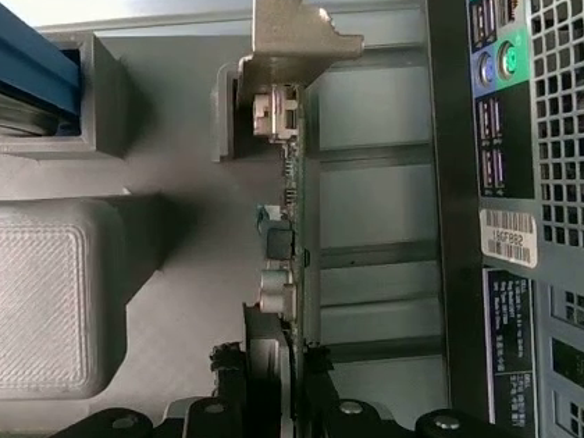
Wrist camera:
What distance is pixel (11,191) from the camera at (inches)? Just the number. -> 8.1
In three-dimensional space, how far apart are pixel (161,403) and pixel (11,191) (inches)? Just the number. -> 4.1
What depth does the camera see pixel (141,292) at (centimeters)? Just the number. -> 21.4
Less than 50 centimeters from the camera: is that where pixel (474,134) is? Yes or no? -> Yes.
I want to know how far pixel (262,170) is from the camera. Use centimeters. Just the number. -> 21.6
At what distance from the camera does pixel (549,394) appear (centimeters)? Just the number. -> 21.3
